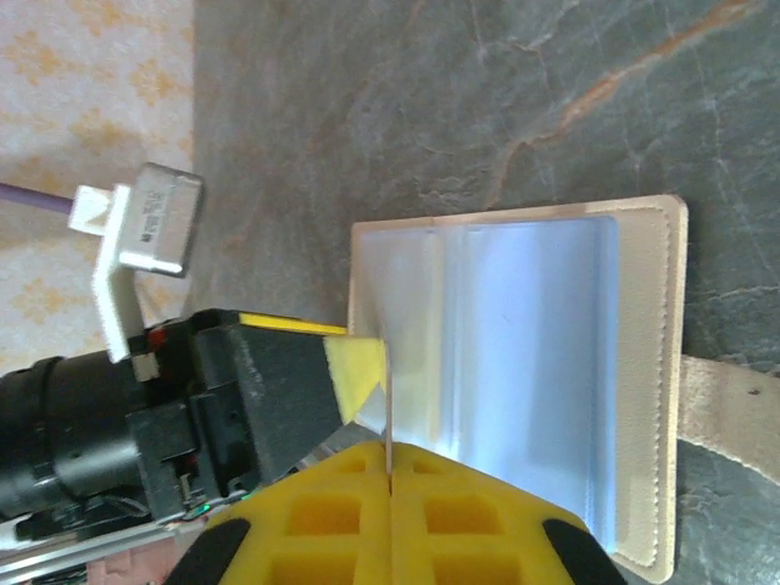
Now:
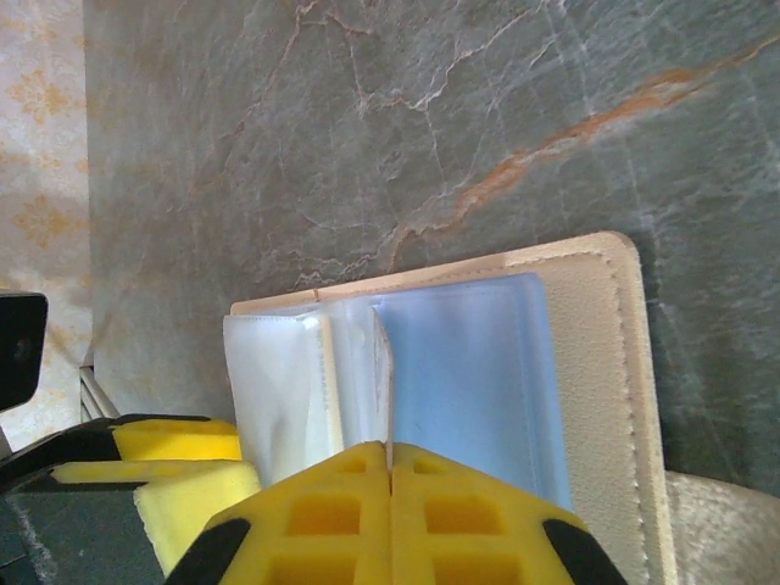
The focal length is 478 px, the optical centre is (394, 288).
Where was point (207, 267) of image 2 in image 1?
[324, 206]
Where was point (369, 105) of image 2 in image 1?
[488, 52]
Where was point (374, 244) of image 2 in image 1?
[489, 158]
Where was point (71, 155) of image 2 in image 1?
[174, 134]
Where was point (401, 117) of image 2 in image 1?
[516, 58]
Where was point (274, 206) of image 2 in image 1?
[395, 144]
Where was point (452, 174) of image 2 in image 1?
[559, 95]
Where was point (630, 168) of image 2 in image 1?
[700, 70]
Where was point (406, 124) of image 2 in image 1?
[520, 63]
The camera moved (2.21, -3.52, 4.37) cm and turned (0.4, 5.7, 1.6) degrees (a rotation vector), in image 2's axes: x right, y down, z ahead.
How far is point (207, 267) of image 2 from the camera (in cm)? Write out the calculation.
Match in image 1: (324, 206)
Lens distortion: small
With the camera's turn undone = (324, 206) rotated by (-0.4, -5.7, -1.6) degrees = (272, 211)
Shift in x = 272 − 207 = 65 px
Pixels from centre = 272 − 394 = -122 px
Depth = (focal length × move right − pixels from centre × move ahead) ÷ shift = (478 × 2.21 − (-122) × 4.37) ÷ 65 = (1056.38 − (-533.14)) ÷ 65 = 1589.52 ÷ 65 = 24.5 cm
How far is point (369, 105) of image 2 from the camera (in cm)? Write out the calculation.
Match in image 1: (488, 52)
Lens distortion: small
With the camera's turn undone = (488, 52) rotated by (-0.4, -5.7, -1.6) degrees = (433, 58)
Shift in x = 433 − 369 = 64 px
Pixels from centre = 433 − 394 = 39 px
Depth = (focal length × move right − pixels from centre × move ahead) ÷ shift = (478 × 2.21 − 39 × 4.37) ÷ 64 = (1056.38 − 170.43) ÷ 64 = 885.95 ÷ 64 = 13.8 cm
